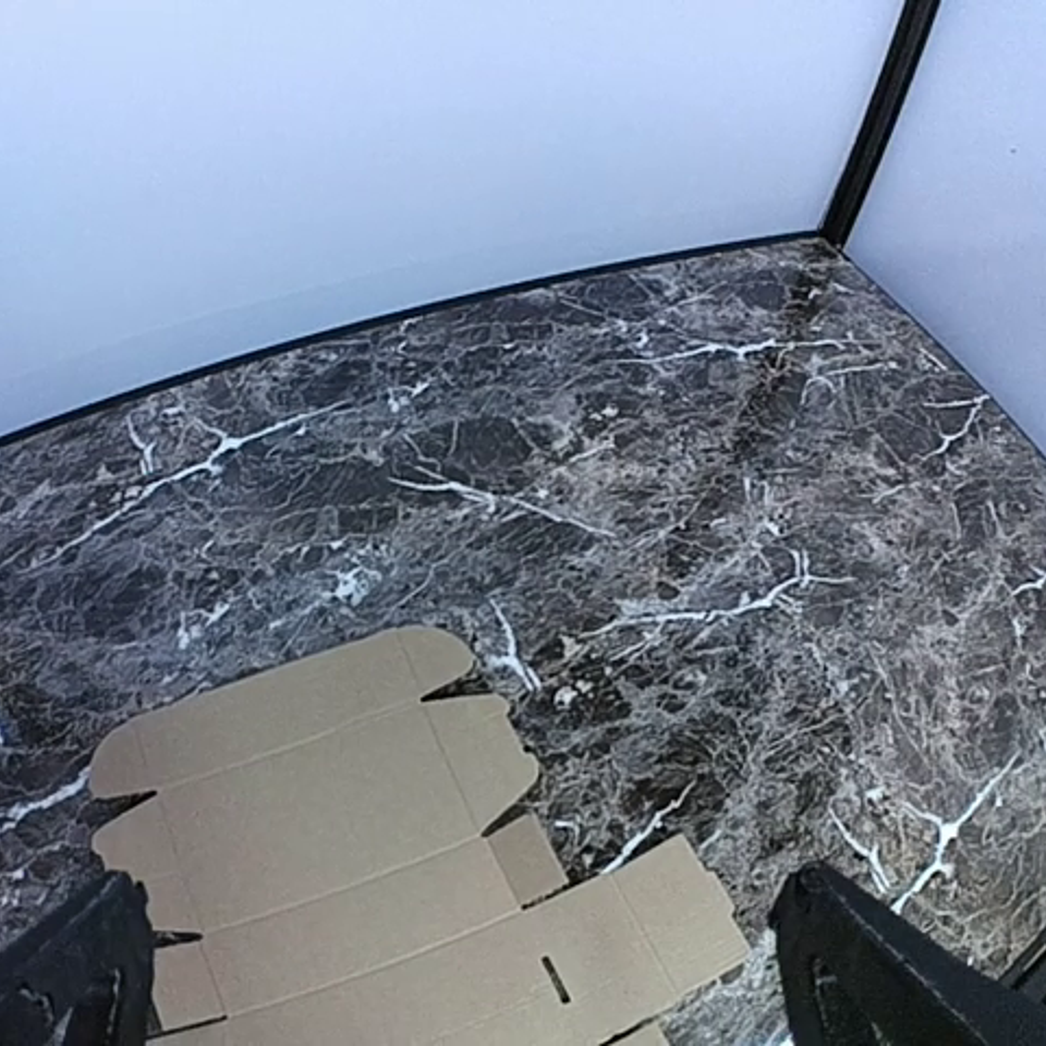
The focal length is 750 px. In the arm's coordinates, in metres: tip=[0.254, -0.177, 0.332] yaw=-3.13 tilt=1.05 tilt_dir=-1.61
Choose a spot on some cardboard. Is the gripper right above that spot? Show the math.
Cardboard: at (312, 833)
Where the gripper would land: (423, 977)
Error right in the image ≈ -0.065 m
Error up in the image ≈ 0.082 m
Image right, in the arm's axes = (cos(yaw), sin(yaw)) = (cos(-3.13), sin(-3.13)) = (-1.000, -0.012)
Image up, in the arm's axes = (-sin(yaw), cos(yaw)) = (0.012, -1.000)
Move = error right × image right + error up × image up = -0.065 × (-1.000, -0.012) + 0.082 × (0.012, -1.000) = (0.066, -0.081) m
Goal = tip + move = (0.254, -0.177) + (0.066, -0.081) = (0.320, -0.258) m
Length of the move = √(0.066² + (-0.081)²) = 0.104 m
Lined up (within 0.02 m)? 0.104 ≥ 0.02, so no
